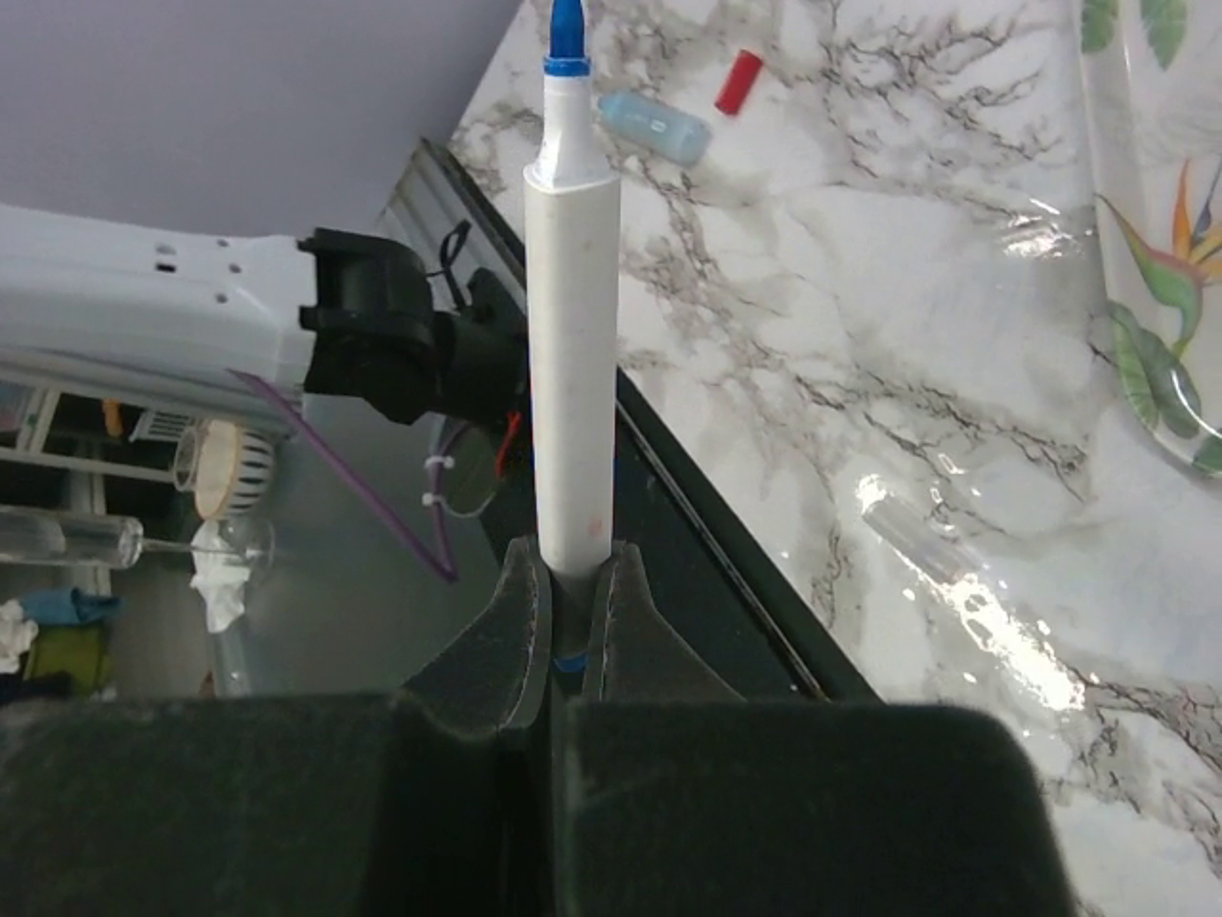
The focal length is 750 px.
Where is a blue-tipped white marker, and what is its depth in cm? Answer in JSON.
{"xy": [569, 180], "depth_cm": 8.9}
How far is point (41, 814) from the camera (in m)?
0.031
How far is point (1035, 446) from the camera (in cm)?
27.0
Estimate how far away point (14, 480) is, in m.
2.230
